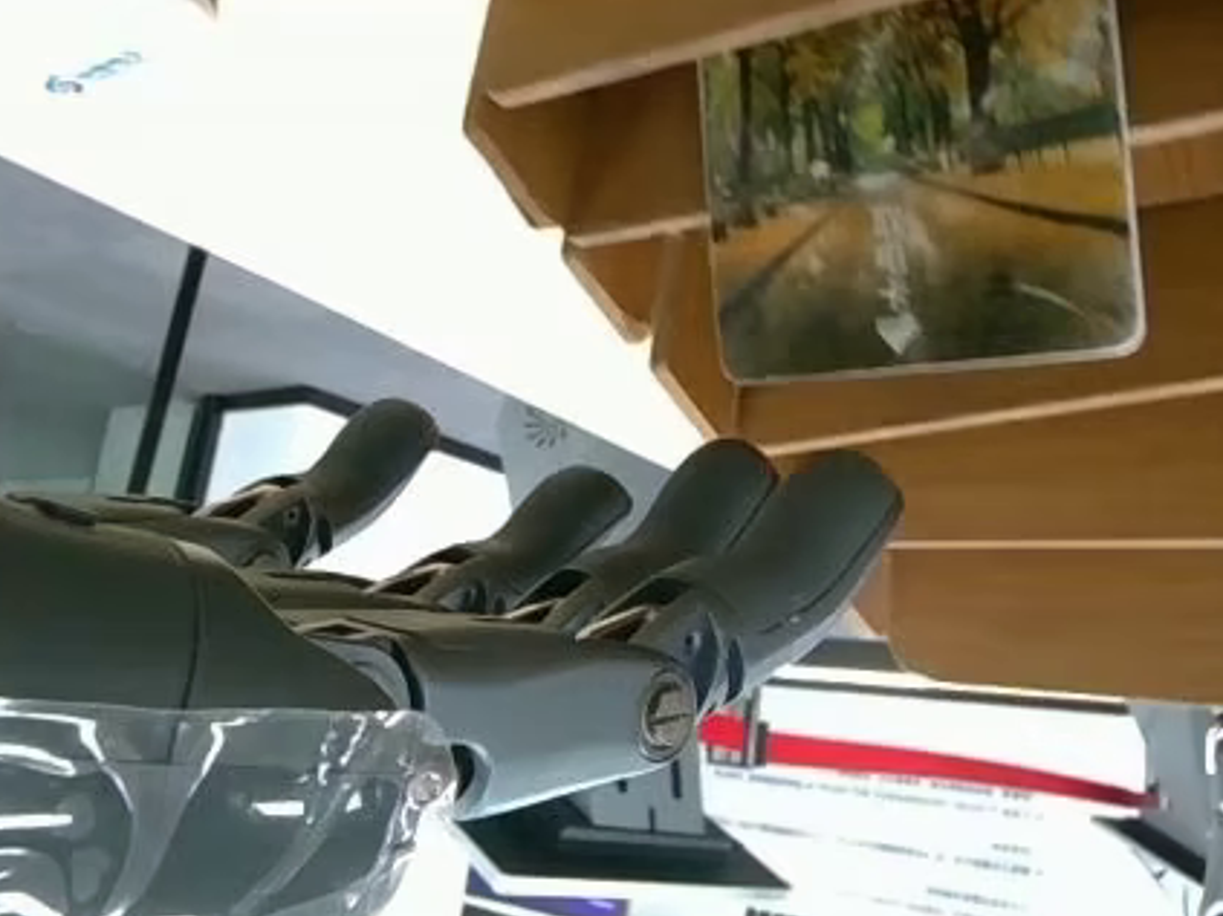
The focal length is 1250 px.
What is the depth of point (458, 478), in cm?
418.0
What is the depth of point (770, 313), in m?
0.151
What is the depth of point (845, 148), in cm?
14.5
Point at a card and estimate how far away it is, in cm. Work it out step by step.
Pixel: (917, 171)
Opposite edges: (708, 193), (1126, 155)
Span in pixels = sqrt((1126 - 708)^2 + (193 - 155)^2) = 420 px
Physical span ≈ 4.9 cm
Distance = focal length * physical span / span in pixels = 1250 * 4.9 / 420 = 14.6 cm
